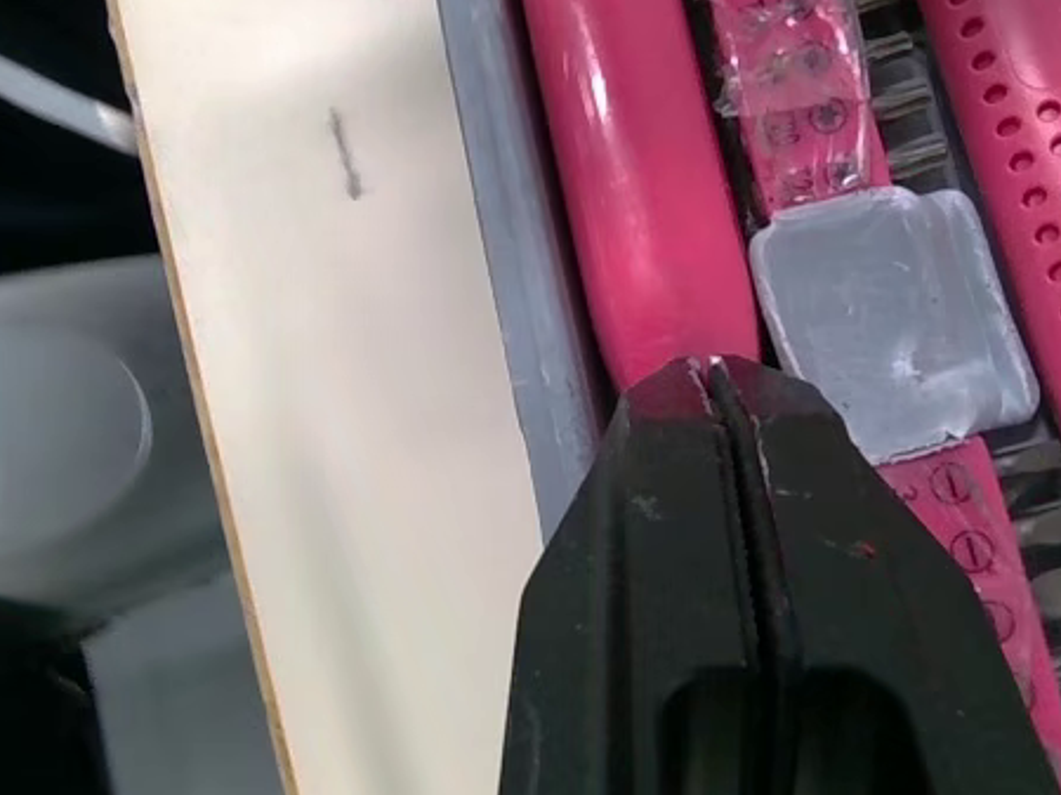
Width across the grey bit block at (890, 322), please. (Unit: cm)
2.7 centimetres

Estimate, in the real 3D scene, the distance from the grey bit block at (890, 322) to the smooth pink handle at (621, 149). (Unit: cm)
3.8 centimetres

